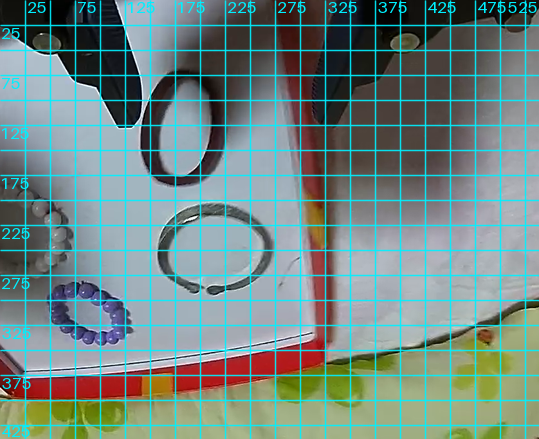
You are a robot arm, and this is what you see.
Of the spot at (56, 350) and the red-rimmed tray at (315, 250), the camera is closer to the red-rimmed tray at (315, 250).
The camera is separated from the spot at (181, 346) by 0.269 meters.
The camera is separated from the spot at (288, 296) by 0.253 meters.
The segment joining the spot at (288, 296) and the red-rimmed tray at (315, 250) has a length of 0.050 meters.
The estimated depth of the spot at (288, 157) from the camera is 0.199 meters.
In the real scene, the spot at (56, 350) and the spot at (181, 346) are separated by 0.102 meters, point to point.
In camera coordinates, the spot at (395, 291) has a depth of 0.277 meters.
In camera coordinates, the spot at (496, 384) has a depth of 0.282 meters.
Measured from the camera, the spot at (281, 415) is 0.285 meters away.
